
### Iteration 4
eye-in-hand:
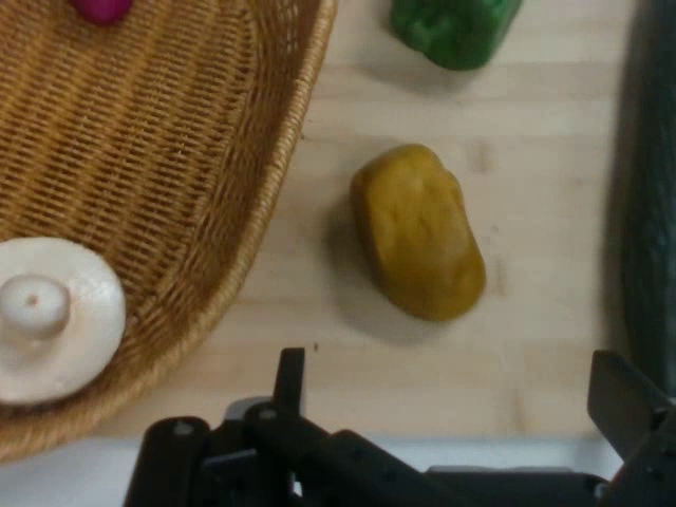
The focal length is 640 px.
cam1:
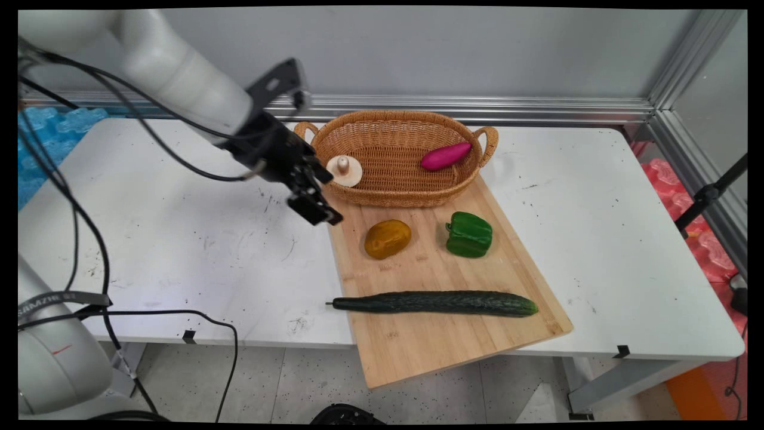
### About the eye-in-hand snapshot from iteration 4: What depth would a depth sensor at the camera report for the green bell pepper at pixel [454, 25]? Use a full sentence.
The green bell pepper at pixel [454, 25] is at a depth of 35.3 cm.


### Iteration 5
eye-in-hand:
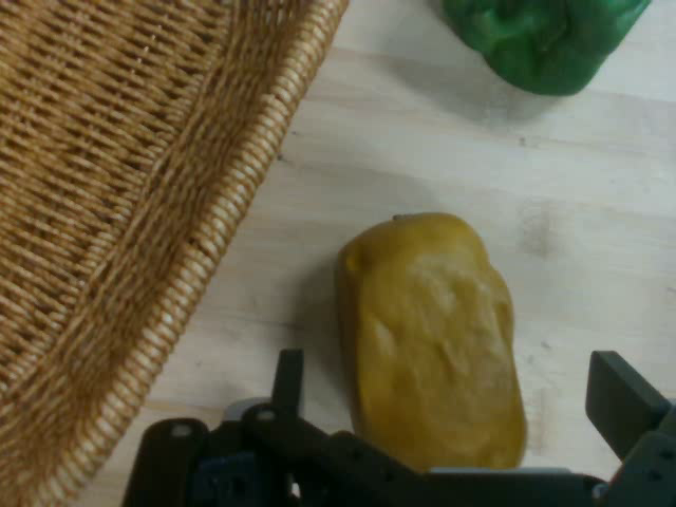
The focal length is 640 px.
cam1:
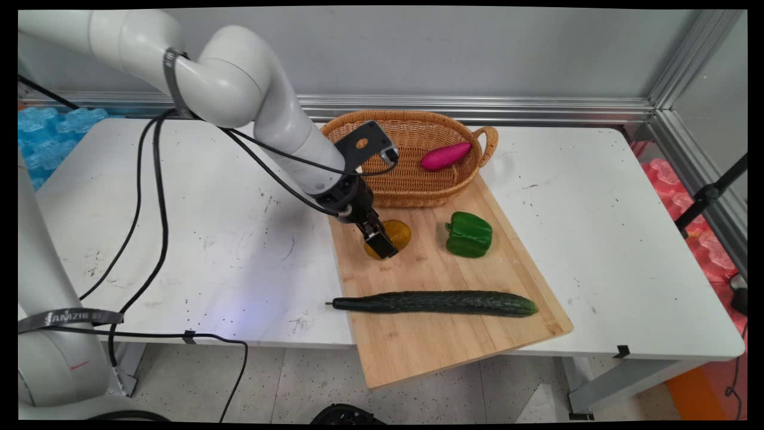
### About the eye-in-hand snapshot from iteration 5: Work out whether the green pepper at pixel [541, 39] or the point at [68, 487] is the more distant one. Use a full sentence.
As for the green pepper at pixel [541, 39] and the point at [68, 487], the farther away is the green pepper at pixel [541, 39].

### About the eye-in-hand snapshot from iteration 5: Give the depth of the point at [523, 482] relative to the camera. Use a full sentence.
The depth of the point at [523, 482] is 10.4 cm.

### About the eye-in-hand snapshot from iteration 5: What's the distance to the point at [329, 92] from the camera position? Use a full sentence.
The point at [329, 92] is at a depth of 24.8 cm.

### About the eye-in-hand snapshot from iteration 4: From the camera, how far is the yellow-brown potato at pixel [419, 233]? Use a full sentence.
The image puts the yellow-brown potato at pixel [419, 233] at a depth of 30.5 cm.

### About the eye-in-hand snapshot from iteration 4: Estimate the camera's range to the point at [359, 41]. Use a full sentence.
In camera coordinates, the point at [359, 41] has a depth of 38.8 cm.

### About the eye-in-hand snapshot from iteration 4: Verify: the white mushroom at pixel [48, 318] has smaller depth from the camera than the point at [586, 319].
Yes.

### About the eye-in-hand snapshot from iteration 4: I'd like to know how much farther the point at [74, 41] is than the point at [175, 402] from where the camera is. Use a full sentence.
Relative to the point at [175, 402], the point at [74, 41] is further back by 5.4 cm.

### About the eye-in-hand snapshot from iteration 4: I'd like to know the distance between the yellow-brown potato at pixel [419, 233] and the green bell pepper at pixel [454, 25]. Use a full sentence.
The segment joining the yellow-brown potato at pixel [419, 233] and the green bell pepper at pixel [454, 25] has a length of 12.8 cm.

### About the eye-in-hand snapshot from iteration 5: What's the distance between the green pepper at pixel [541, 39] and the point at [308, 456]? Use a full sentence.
The green pepper at pixel [541, 39] and the point at [308, 456] are 17.5 cm apart.

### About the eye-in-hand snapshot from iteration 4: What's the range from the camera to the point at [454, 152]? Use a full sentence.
The distance from the camera to the point at [454, 152] comes out to 36.9 cm.

